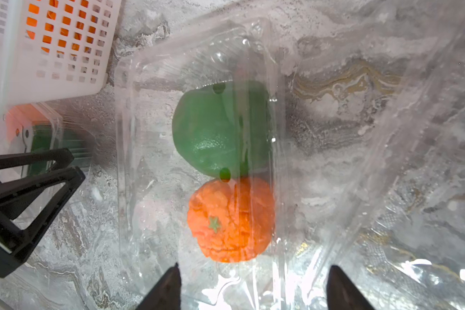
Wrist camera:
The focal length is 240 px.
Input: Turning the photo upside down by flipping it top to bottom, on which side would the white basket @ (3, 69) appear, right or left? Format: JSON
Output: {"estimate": "left"}
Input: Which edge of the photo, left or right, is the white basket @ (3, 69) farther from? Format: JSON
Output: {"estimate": "right"}
